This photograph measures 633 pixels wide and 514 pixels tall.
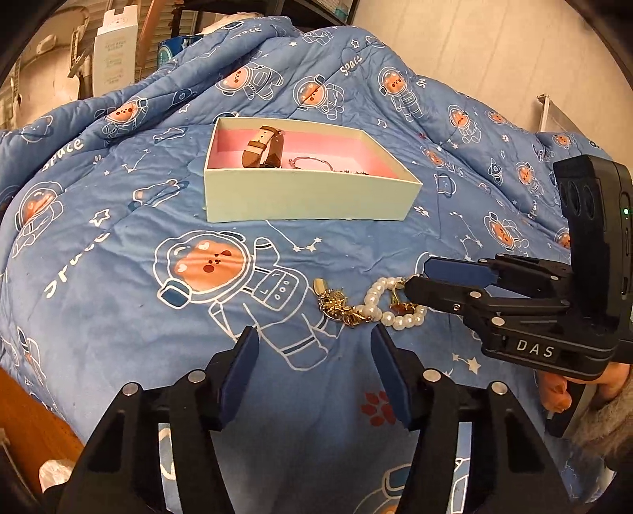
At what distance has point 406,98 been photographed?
413 millimetres

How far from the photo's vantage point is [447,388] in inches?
2.51

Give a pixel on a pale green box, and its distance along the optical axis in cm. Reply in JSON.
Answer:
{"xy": [309, 198], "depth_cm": 19.3}

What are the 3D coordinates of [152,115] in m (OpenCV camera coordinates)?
(-0.259, -0.239, 0.263)

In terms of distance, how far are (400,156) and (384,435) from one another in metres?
0.442

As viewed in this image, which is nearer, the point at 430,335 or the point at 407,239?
the point at 430,335

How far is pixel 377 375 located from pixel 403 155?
1.384ft

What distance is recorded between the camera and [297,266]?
0.548 feet

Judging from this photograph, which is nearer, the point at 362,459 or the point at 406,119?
the point at 362,459

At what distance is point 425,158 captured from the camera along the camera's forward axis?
0.430m

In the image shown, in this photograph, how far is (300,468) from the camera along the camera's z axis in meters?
0.080

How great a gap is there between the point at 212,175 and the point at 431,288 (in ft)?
0.538

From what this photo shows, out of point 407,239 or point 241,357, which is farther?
point 407,239

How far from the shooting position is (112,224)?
0.146 meters

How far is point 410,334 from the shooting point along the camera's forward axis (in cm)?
15.2

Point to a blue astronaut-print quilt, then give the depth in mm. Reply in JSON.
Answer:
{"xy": [119, 277], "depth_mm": 119}

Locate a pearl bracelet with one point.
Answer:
(396,312)

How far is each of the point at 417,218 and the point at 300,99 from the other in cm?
30.6

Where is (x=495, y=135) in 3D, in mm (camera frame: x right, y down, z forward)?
(469, -343, 432)

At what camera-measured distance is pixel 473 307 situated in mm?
107

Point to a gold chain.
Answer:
(336, 307)
